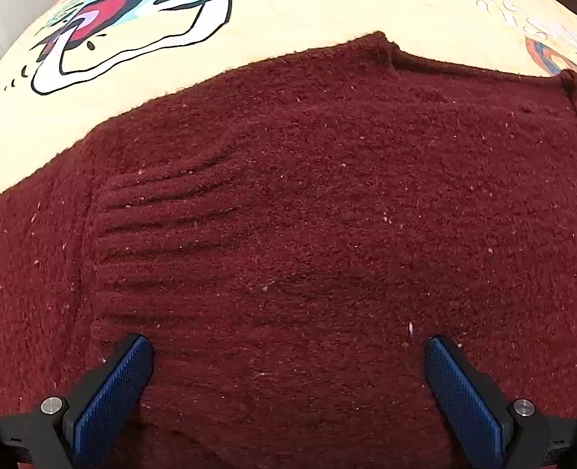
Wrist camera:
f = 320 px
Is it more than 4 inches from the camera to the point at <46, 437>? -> No
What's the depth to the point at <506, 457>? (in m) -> 0.050 metres
